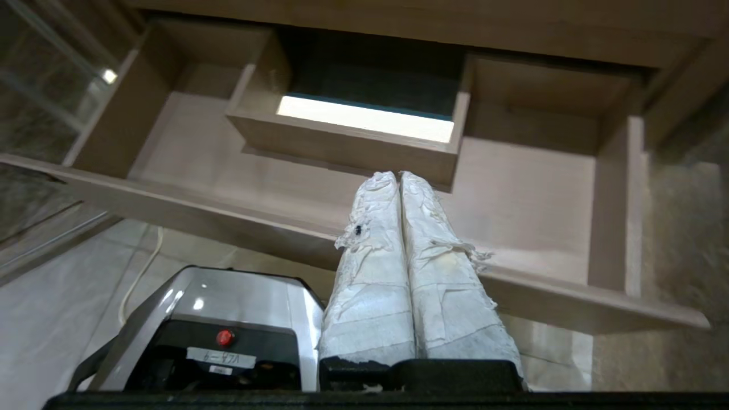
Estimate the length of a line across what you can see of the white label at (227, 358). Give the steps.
True span ≈ 12.3 cm
Edges: (186, 352), (255, 363)
Apparent span = √((255 - 186)² + (363 - 352)²) = 70 px
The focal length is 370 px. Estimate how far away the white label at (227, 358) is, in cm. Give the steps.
Distance from the camera = focal length · true span / apparent span = 370 · 12.3 / 70 = 65.0 cm
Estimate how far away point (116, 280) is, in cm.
97.1
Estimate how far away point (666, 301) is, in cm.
59.0
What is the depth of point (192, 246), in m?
0.986
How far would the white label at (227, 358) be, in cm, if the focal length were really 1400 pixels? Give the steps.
Distance from the camera = focal length · true span / apparent span = 1400 · 12.3 / 70 = 246.0 cm
